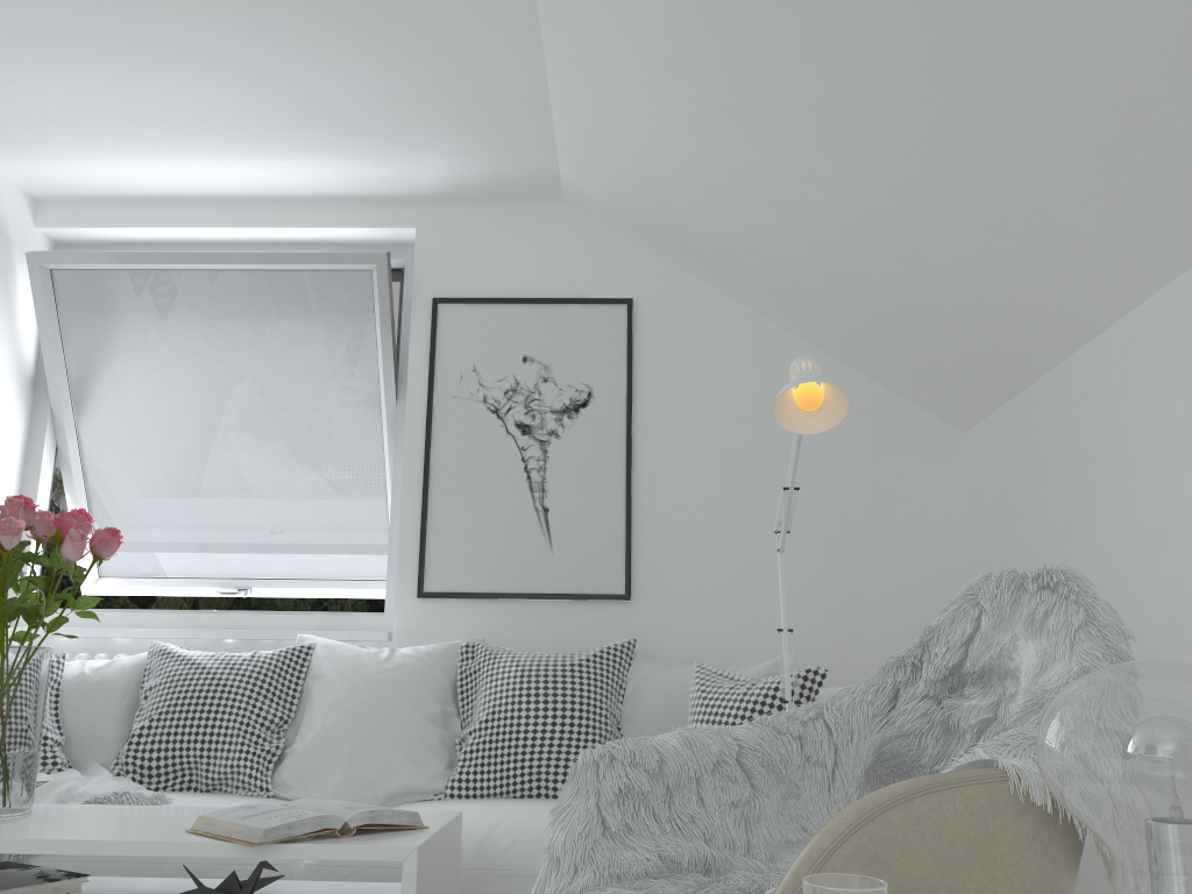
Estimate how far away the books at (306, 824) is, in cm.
180.1
